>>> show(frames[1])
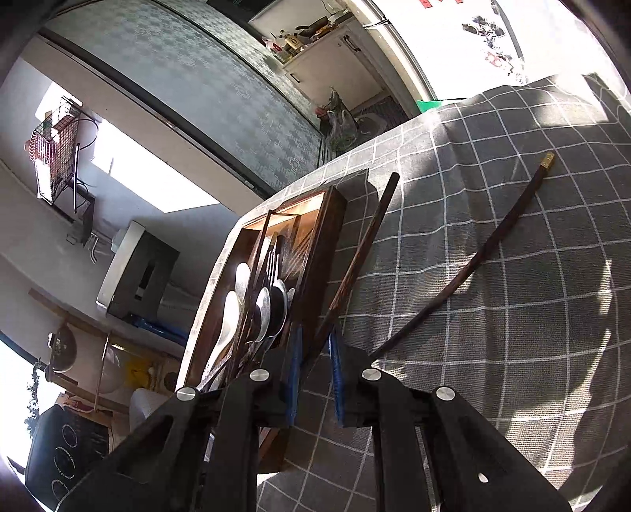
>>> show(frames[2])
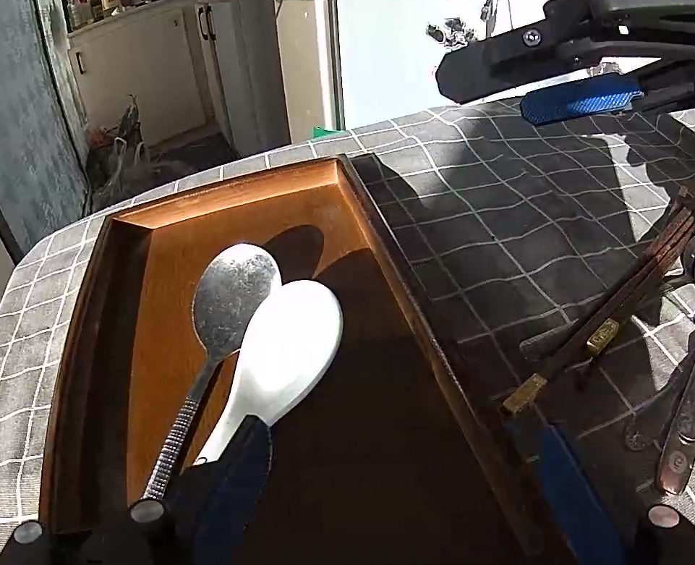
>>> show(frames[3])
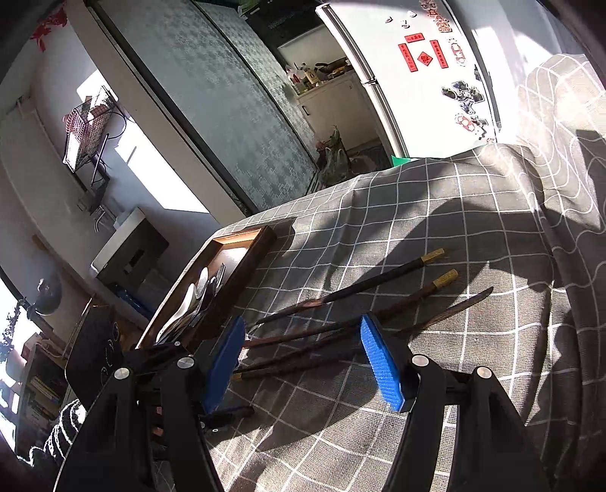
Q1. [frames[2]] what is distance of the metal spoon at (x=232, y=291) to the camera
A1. 202 millimeters

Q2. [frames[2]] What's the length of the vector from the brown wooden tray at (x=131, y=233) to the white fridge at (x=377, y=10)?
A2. 693 millimeters

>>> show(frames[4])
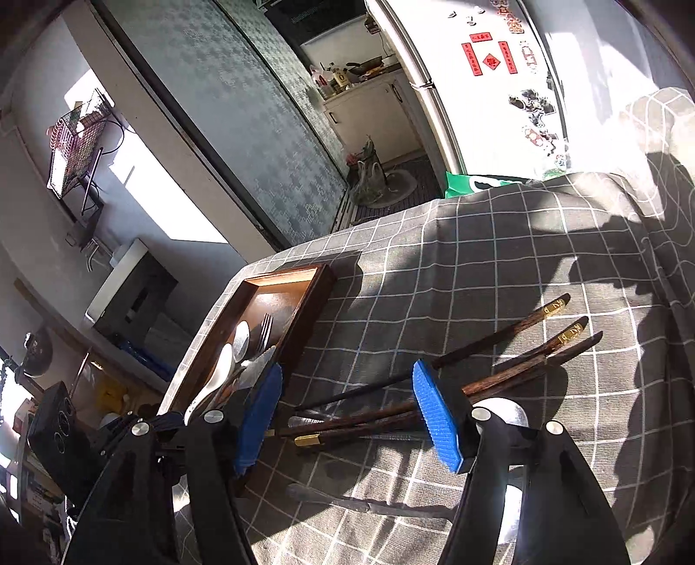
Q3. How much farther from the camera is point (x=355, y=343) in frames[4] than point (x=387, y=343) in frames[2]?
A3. 58 millimeters

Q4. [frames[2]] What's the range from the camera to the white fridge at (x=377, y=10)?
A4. 732 millimeters

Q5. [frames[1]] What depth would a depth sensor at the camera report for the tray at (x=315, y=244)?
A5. 212 millimeters

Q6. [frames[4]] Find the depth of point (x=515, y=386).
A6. 146 millimeters

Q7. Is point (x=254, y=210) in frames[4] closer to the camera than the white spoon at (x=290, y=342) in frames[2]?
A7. no

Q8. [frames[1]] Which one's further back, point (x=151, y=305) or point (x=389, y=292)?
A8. point (x=151, y=305)

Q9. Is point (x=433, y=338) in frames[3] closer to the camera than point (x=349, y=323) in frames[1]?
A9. yes

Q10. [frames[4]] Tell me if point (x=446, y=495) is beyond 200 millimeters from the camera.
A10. no

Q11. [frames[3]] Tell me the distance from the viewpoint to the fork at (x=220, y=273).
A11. 331 millimeters

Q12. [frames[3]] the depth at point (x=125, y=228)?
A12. 804 millimeters

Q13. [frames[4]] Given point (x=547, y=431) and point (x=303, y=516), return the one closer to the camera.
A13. point (x=547, y=431)

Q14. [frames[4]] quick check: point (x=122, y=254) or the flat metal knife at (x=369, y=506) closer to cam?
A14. the flat metal knife at (x=369, y=506)

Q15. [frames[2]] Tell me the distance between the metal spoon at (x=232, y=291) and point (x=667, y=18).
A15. 195 millimeters

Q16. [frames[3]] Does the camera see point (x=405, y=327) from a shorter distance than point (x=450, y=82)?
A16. yes

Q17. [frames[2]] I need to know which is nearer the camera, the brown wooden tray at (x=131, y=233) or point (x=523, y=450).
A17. point (x=523, y=450)

